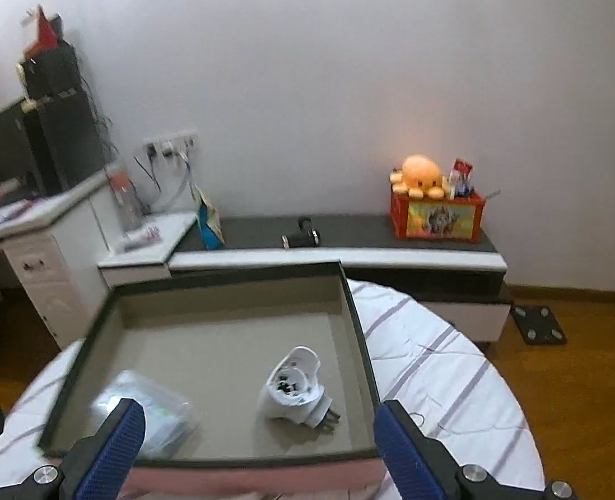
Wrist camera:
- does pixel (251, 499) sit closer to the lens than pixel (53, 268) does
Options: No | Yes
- Yes
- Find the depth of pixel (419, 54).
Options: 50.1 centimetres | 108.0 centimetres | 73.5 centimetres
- 108.0 centimetres
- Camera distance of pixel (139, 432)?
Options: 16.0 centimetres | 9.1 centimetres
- 9.1 centimetres
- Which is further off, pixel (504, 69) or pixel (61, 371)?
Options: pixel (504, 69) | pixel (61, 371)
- pixel (504, 69)
